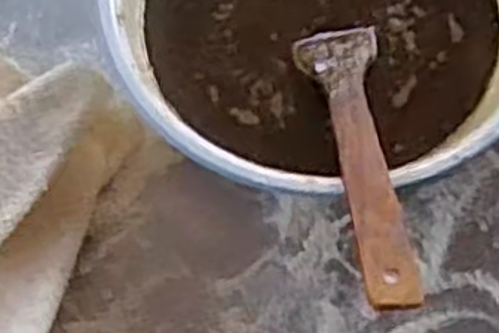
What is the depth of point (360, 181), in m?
0.476
